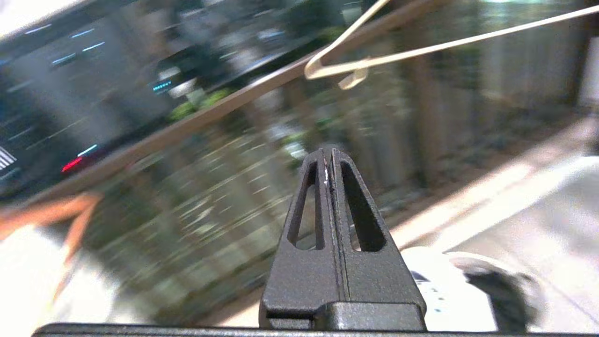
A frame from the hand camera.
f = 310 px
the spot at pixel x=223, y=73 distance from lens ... 820 mm
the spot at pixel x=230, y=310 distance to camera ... 1238 mm
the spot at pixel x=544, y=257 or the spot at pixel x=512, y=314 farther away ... the spot at pixel x=544, y=257
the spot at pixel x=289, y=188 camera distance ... 1063 mm
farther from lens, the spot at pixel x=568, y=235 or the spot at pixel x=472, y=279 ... the spot at pixel x=568, y=235
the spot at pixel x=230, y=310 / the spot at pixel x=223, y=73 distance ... 931 mm
